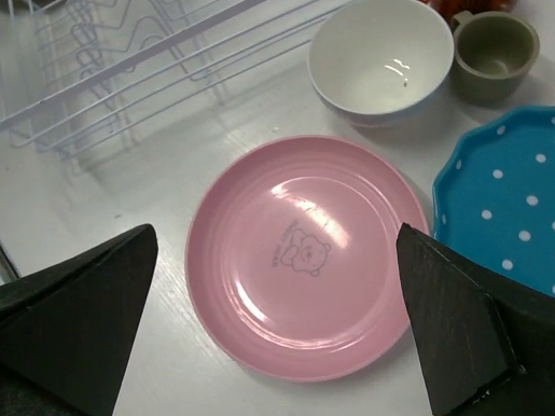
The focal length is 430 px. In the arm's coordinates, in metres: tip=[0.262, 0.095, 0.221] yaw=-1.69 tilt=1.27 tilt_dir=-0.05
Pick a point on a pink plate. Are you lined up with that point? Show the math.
Pink plate: pixel (294, 286)
Spot straight below the gripper: (339, 305)
Gap right in the image ~ -0.037 m
Gap up in the image ~ 0.017 m
Image right, in the arm's axes = (cos(yaw), sin(yaw)) = (cos(-1.69), sin(-1.69)) = (-0.119, -0.993)
Image up, in the arm's axes = (-sin(yaw), cos(yaw)) = (0.993, -0.119)
Move = gap right * image right + gap up * image up = -0.037 * (-0.119, -0.993) + 0.017 * (0.993, -0.119) = (0.021, 0.035) m
Target = tip + move = (0.262, 0.095) + (0.021, 0.035) = (0.283, 0.130) m
Length of the move = sqrt(0.021**2 + 0.035**2) = 0.041 m
Lined up (within 0.02 m)? 0.041 >= 0.02, so no
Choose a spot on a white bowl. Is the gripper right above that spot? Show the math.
White bowl: pixel (380, 56)
Spot straight below the gripper: (339, 305)
Gap right in the image ~ 0.048 m
Gap up in the image ~ 0.216 m
Image right, in the arm's axes = (cos(yaw), sin(yaw)) = (cos(-1.69), sin(-1.69)) = (-0.119, -0.993)
Image up, in the arm's axes = (-sin(yaw), cos(yaw)) = (0.993, -0.119)
Move = gap right * image right + gap up * image up = 0.048 * (-0.119, -0.993) + 0.216 * (0.993, -0.119) = (0.209, -0.073) m
Target = tip + move = (0.262, 0.095) + (0.209, -0.073) = (0.471, 0.022) m
Length of the move = sqrt(0.209**2 + (-0.073)**2) = 0.221 m
Lined up (within 0.02 m)? 0.221 >= 0.02, so no
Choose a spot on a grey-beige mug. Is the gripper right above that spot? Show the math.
Grey-beige mug: pixel (498, 45)
Spot straight below the gripper: (339, 305)
Gap right in the image ~ 0.148 m
Gap up in the image ~ 0.213 m
Image right, in the arm's axes = (cos(yaw), sin(yaw)) = (cos(-1.69), sin(-1.69)) = (-0.119, -0.993)
Image up, in the arm's axes = (-sin(yaw), cos(yaw)) = (0.993, -0.119)
Move = gap right * image right + gap up * image up = 0.148 * (-0.119, -0.993) + 0.213 * (0.993, -0.119) = (0.194, -0.172) m
Target = tip + move = (0.262, 0.095) + (0.194, -0.172) = (0.456, -0.077) m
Length of the move = sqrt(0.194**2 + (-0.172)**2) = 0.259 m
Lined up (within 0.02 m)? 0.259 >= 0.02, so no
